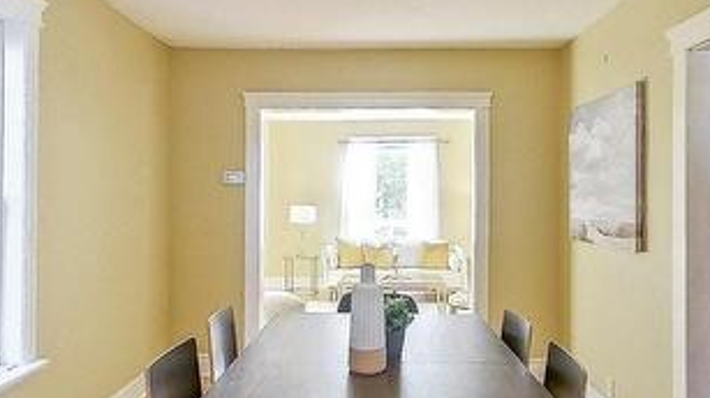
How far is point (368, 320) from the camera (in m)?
2.006
